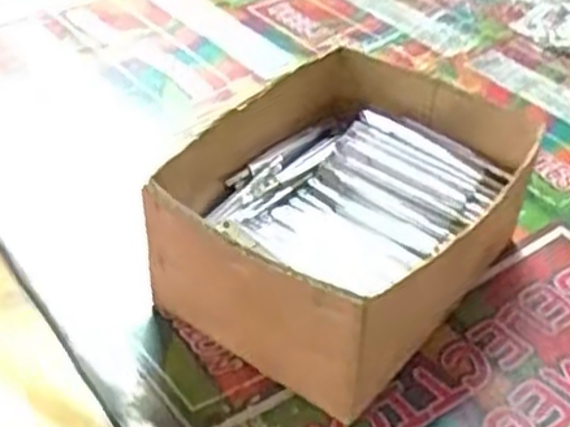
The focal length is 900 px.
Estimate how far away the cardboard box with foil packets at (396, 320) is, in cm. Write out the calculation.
Opposite edges: (442, 79), (262, 374)
Actual size ~ 15.6 cm
Size in pixels = sqrt((442 - 262)**2 + (374 - 79)**2) = 346 px
Depth = focal length * actual size / size in pixels = 900 * 15.6 / 346 = 40.6 cm
